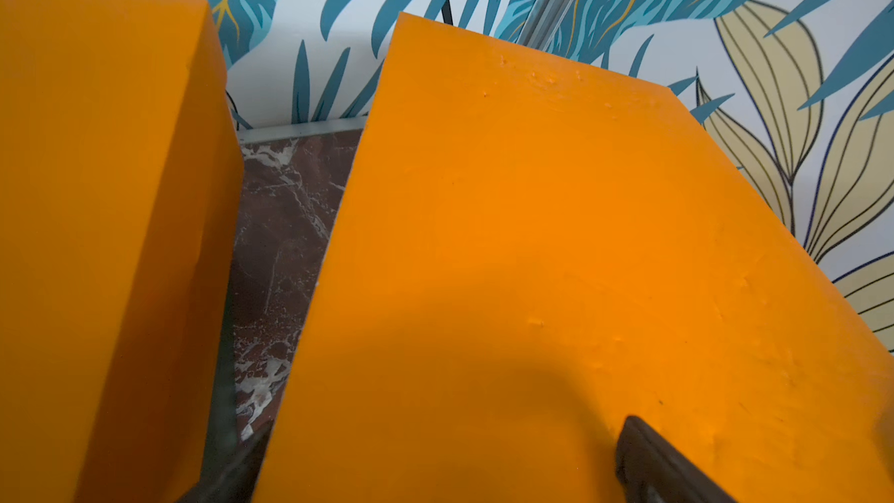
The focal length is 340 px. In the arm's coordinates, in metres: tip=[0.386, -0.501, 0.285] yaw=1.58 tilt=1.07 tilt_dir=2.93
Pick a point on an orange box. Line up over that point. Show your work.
Orange box: at (107, 160)
Spot straight below the gripper: (451, 431)
Error right in the picture ≈ -0.119 m
Error up in the picture ≈ 0.076 m
Picture right, in the arm's axes = (cos(yaw), sin(yaw)) = (cos(1.58), sin(1.58)) = (-0.009, 1.000)
Picture up, in the arm's axes = (-sin(yaw), cos(yaw)) = (-1.000, -0.009)
Move = error right × picture right + error up × picture up = -0.119 × (-0.009, 1.000) + 0.076 × (-1.000, -0.009) = (-0.075, -0.120) m
New position = tip + move = (0.386, -0.501) + (-0.075, -0.120) = (0.311, -0.621) m
Distance to move = √((-0.075)² + (-0.120)²) = 0.142 m
Lined up already (within 0.02 m)? 0.142 ≥ 0.02, so no
